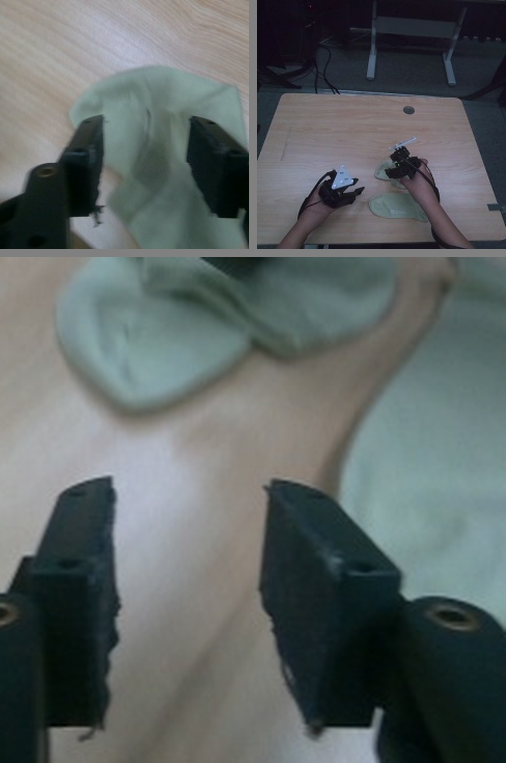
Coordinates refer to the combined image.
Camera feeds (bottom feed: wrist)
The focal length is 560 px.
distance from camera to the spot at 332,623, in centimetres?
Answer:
About 8.0 centimetres
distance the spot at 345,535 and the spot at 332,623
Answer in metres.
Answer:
About 0.014 metres
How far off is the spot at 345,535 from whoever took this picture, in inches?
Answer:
About 3.5 inches
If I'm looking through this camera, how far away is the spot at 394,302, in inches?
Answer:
About 9.2 inches
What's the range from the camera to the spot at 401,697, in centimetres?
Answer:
About 7.7 centimetres
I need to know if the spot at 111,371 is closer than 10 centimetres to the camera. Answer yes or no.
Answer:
No
